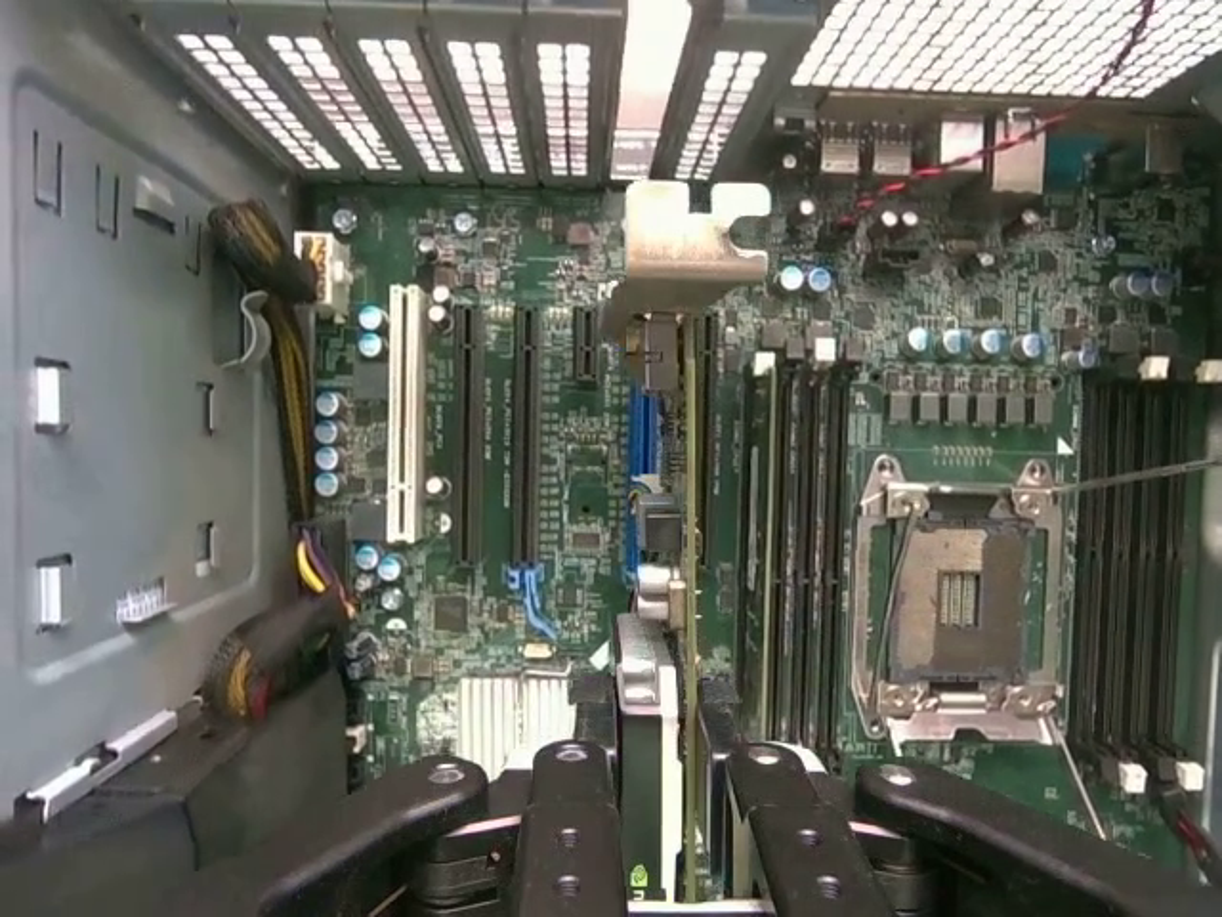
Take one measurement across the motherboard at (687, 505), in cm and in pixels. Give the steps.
True size ≈ 31.6 cm
Edges: (319, 498), (1192, 515)
Apparent size = √((1192 − 319)² + (515 − 498)²) = 873 px
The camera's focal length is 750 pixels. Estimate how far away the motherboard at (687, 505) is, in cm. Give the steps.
Depth = focal length × true size ÷ apparent size = 750 × 31.6 ÷ 873 = 27.1 cm
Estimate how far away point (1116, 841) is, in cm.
27.8
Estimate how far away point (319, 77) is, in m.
0.184
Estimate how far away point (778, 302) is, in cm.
26.7
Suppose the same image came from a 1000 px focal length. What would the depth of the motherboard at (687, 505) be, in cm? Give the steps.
Depth = focal length × true size ÷ apparent size = 1000 × 31.6 ÷ 873 = 36.2 cm
